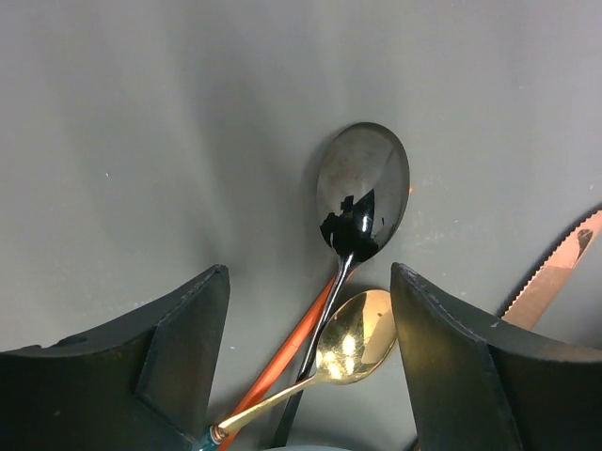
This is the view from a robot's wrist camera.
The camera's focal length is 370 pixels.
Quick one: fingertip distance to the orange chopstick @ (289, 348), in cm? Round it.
Around 4 cm to the orange chopstick @ (289, 348).
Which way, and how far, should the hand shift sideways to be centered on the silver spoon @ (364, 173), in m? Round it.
0.02 m to the right, approximately.
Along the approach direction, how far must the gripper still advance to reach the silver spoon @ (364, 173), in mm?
26 mm along the approach axis.
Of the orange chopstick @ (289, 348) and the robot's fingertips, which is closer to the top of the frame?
The robot's fingertips are closer to the top edge than the orange chopstick @ (289, 348).
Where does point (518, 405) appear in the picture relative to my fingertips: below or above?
Point (518, 405) appears below the fingertips in the picture.
